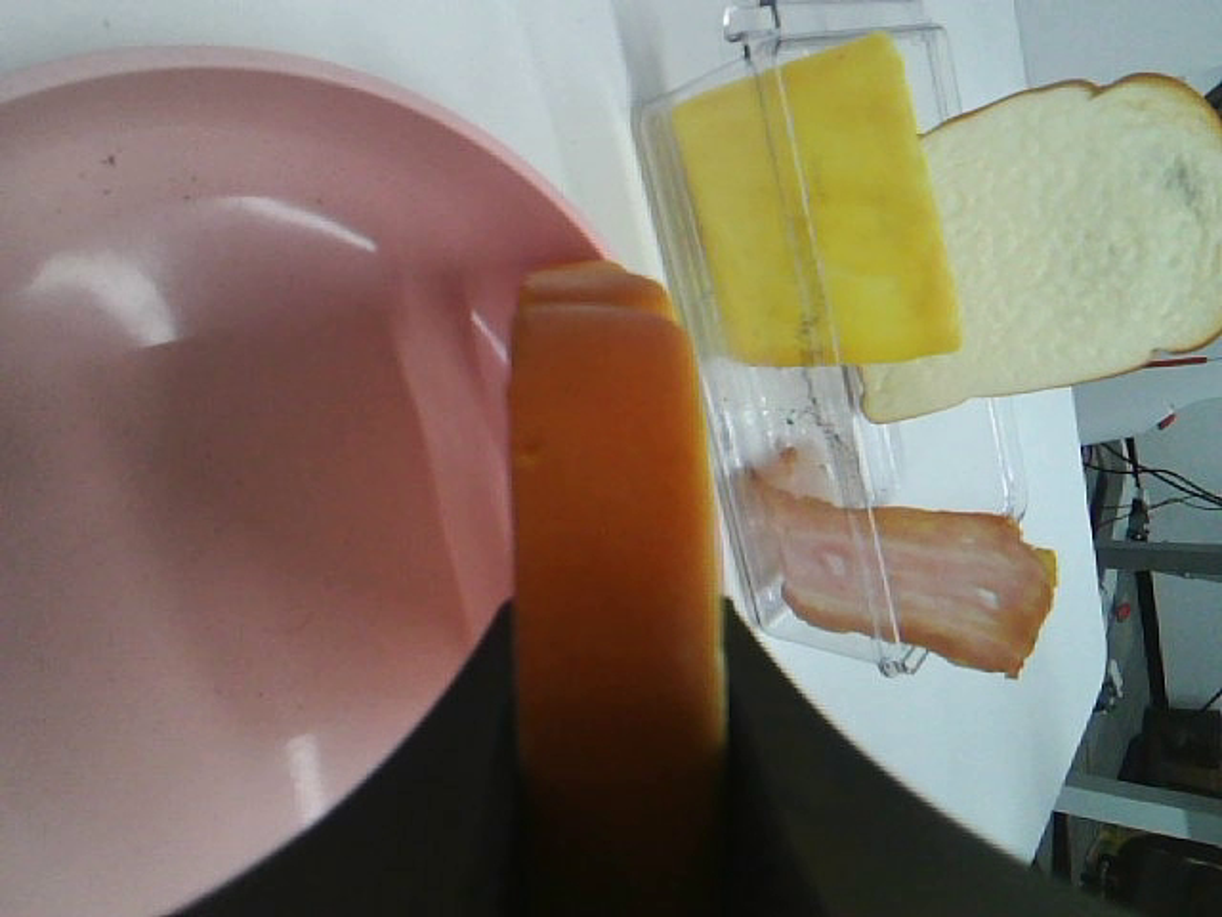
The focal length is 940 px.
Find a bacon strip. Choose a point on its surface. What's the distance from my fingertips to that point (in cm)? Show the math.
Where the fingertips would meet: at (607, 664), depth ≈ 12.1 cm
Bacon strip: at (969, 583), depth ≈ 25.5 cm
Forward = object depth - fingertip depth = 25.5 - 12.1 = 13.4 cm
Right of the fingertips ≈ 9.7 cm
Down from the fingertips ≈ 1.3 cm
Total distance = √(forward² + right² + down²) = √(13.4² + 9.7² + 1.3²) = 16.6 cm
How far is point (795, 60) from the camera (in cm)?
24.1
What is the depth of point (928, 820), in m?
0.071
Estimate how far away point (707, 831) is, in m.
0.080
